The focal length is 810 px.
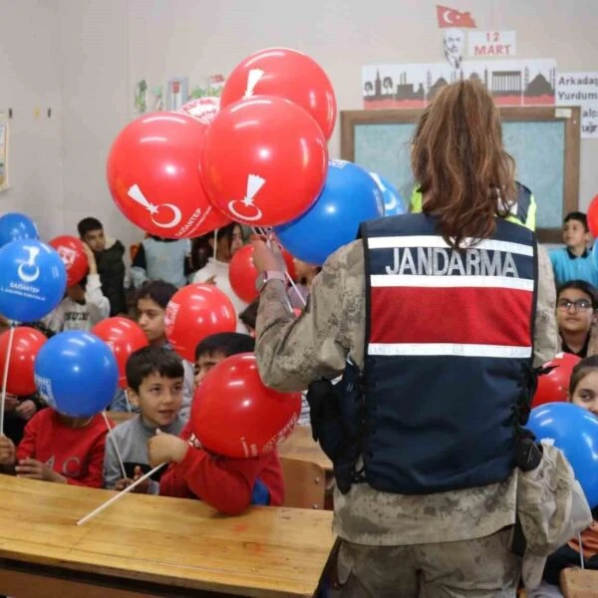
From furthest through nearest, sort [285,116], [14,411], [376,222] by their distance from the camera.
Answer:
[14,411] → [285,116] → [376,222]

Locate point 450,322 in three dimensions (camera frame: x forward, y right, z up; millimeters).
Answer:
(1345, 252, -39)

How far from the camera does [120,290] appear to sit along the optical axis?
5.60 m

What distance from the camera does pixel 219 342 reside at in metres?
2.55

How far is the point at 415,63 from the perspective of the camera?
5742 millimetres

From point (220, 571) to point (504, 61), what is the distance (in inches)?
191

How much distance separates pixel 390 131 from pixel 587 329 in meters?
2.76

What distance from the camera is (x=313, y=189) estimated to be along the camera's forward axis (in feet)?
5.65

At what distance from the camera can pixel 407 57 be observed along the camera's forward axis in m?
5.75

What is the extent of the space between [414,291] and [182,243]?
455 centimetres

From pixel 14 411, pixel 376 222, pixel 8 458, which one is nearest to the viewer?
pixel 376 222

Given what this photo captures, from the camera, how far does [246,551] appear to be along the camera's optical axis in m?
1.71

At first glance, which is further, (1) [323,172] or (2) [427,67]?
(2) [427,67]

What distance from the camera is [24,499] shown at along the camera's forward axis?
200 centimetres

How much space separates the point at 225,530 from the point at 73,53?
523 cm

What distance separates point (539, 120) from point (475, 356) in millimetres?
4663

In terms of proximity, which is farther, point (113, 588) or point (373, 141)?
point (373, 141)

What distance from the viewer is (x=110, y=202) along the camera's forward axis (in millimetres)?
6305

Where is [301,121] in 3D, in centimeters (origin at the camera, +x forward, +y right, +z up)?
(171, 1, 38)

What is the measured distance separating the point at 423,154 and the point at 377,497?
0.60 metres

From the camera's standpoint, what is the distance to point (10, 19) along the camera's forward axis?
532cm

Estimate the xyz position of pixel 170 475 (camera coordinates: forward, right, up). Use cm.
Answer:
(220, -35, -48)

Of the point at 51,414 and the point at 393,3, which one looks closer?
the point at 51,414
